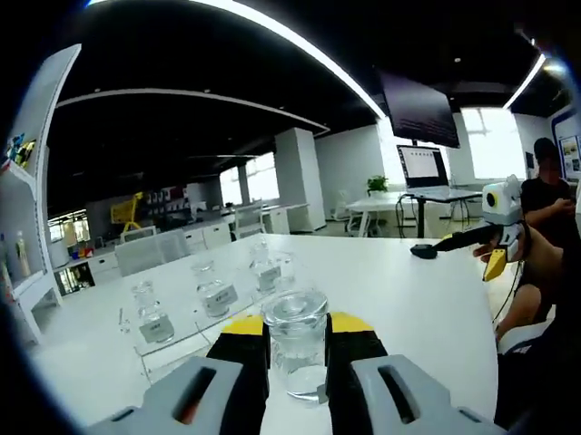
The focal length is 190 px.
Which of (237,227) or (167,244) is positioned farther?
(237,227)

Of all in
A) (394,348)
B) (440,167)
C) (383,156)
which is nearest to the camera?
(394,348)

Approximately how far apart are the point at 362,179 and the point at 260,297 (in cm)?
507.0

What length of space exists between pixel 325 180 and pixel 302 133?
168.5cm

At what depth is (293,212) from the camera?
454.0cm

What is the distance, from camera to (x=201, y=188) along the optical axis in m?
5.113

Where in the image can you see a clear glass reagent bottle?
(296, 355)

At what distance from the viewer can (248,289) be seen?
32.0cm

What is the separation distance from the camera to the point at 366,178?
15.789 feet

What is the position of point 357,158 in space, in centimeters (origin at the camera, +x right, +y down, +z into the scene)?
(164.8, -171.6, 487.1)

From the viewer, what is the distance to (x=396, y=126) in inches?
25.75

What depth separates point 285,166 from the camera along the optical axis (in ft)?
15.080

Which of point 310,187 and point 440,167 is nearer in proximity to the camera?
point 440,167

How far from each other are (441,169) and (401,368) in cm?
115.1

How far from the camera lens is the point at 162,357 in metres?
0.164

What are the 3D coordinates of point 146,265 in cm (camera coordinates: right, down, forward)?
(-82.1, 24.2, 79.1)

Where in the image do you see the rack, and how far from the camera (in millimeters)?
(186, 337), 205 millimeters

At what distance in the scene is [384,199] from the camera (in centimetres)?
233.8

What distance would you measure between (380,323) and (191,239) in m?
2.371
